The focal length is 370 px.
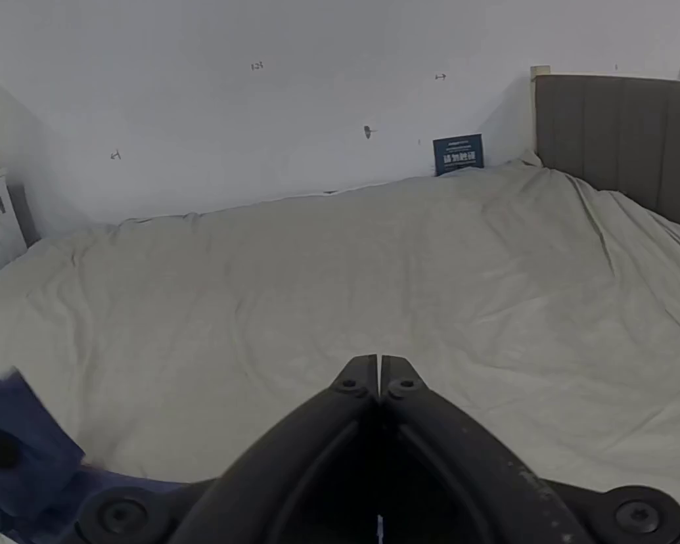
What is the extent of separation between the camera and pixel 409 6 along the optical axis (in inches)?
38.27

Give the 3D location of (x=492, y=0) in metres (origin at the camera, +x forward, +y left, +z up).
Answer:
(0.936, -0.497, 0.893)

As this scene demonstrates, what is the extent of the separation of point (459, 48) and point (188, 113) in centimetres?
96.7

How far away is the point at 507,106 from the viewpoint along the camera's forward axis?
111.2cm

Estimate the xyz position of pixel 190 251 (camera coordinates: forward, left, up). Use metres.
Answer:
(0.931, 0.389, 0.042)

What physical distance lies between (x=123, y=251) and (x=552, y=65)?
154.5 centimetres

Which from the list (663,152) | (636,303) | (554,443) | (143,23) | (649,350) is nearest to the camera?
(554,443)

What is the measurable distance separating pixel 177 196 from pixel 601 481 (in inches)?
56.33

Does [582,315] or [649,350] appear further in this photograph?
[582,315]

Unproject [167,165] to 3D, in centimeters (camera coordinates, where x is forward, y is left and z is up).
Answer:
(126.1, 65.1, 36.4)

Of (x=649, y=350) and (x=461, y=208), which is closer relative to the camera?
(x=649, y=350)

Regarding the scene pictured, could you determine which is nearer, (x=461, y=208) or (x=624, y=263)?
(x=624, y=263)

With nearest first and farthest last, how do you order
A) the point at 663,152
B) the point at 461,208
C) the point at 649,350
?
the point at 649,350 → the point at 663,152 → the point at 461,208

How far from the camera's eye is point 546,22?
95.2 cm

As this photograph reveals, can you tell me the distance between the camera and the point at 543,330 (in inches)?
17.79

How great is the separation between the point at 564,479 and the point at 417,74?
1.171 m

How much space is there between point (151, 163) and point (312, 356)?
1.120 meters

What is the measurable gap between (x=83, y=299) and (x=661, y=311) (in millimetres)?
1096

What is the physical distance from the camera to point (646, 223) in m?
0.527

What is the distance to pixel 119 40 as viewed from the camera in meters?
1.039

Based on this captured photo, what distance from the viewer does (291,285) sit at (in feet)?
2.266

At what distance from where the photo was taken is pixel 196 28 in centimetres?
102.6

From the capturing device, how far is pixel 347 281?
2.197 ft
